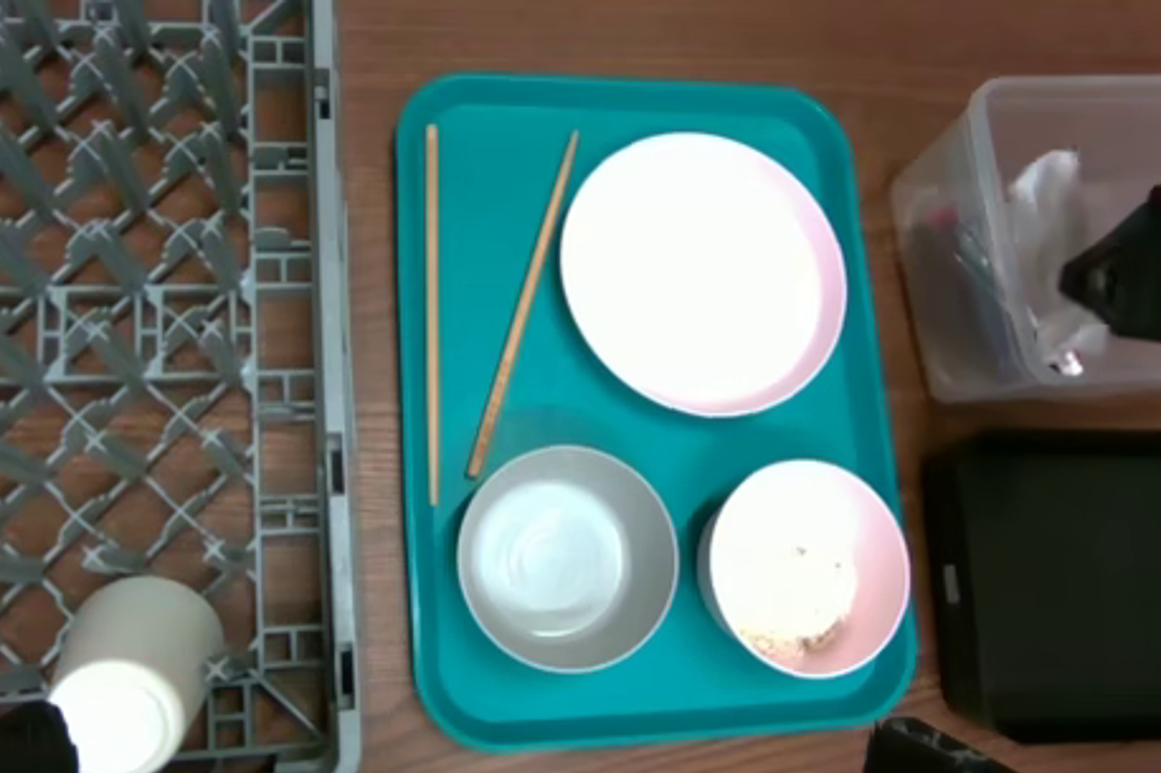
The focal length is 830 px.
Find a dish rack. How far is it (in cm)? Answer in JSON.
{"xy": [3, 366], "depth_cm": 40.1}
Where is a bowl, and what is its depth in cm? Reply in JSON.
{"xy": [566, 541], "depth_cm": 48.0}
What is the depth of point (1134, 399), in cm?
56.5
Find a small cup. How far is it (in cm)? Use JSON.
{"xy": [145, 634], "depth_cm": 35.9}
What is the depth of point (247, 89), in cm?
49.7
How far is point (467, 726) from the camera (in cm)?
45.3
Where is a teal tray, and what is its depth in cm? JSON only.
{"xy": [690, 688], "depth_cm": 48.2}
